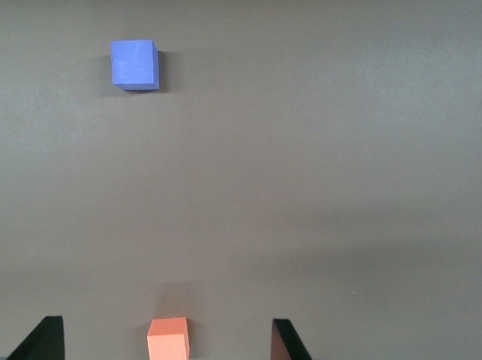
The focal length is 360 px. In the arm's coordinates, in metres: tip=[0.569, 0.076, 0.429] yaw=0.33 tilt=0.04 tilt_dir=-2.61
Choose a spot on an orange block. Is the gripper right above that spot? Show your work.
Orange block: at (168, 343)
Where the gripper would land: (195, 200)
Offset right in the image ≈ -0.045 m
Offset up in the image ≈ -0.228 m
Image right, in the arm's axes = (cos(yaw), sin(yaw)) = (cos(0.33), sin(0.33)) = (0.946, 0.324)
Image up, in the arm's axes = (-sin(yaw), cos(yaw)) = (-0.324, 0.946)
Move = offset right × image right + offset up × image up = -0.045 × (0.946, 0.324) + (-0.228) × (-0.324, 0.946) = (0.031, -0.230) m
Target = tip + move = (0.569, 0.076) + (0.031, -0.230) = (0.600, -0.154) m
Length of the move = √(0.031² + (-0.230)²) = 0.232 m
Lined up (within 0.02 m)? 0.232 ≥ 0.02, so no
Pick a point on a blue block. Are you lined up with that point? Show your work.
Blue block: at (135, 60)
Where the gripper would land: (195, 200)
Offset right in the image ≈ -0.082 m
Offset up in the image ≈ 0.211 m
Image right, in the arm's axes = (cos(yaw), sin(yaw)) = (cos(0.33), sin(0.33)) = (0.946, 0.324)
Image up, in the arm's axes = (-sin(yaw), cos(yaw)) = (-0.324, 0.946)
Move = offset right × image right + offset up × image up = -0.082 × (0.946, 0.324) + 0.211 × (-0.324, 0.946) = (-0.146, 0.173) m
Target = tip + move = (0.569, 0.076) + (-0.146, 0.173) = (0.423, 0.249) m
Length of the move = √((-0.146)² + 0.173²) = 0.226 m
Lined up (within 0.02 m)? 0.226 ≥ 0.02, so no
